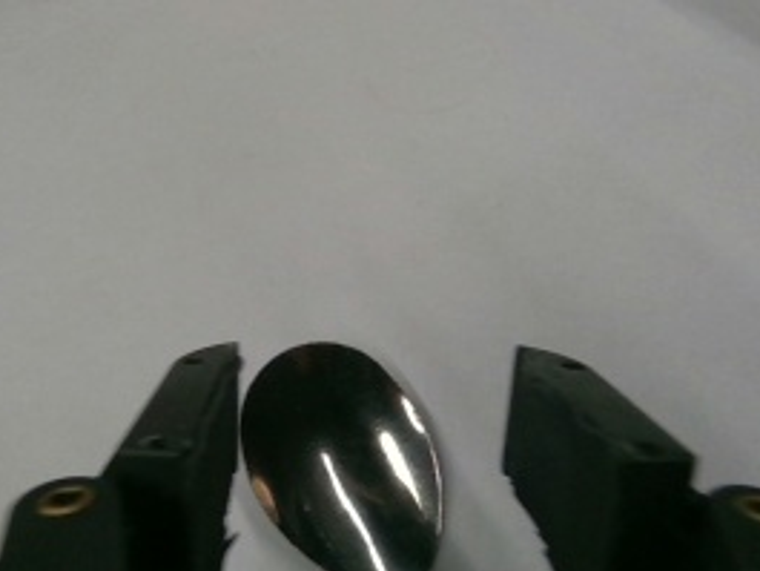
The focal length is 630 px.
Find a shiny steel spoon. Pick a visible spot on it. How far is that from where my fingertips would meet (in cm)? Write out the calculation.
Where the fingertips would meet: pixel (361, 380), depth ≈ 11.2 cm
Shiny steel spoon: pixel (345, 460), depth ≈ 10.8 cm
Ahead = object depth - fingertip depth = 10.8 - 11.2 = -0.4 cm
Right of the fingertips ≈ -0.3 cm
Down from the fingertips ≈ 1.4 cm
Straight-line distance = sqrt(ahead^2 + right^2 + down^2) = sqrt((-0.4)^2 + (-0.3)^2 + 1.4^2) = 1.5 cm
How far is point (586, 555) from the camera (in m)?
0.073
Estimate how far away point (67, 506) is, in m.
0.064
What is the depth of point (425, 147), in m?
0.171
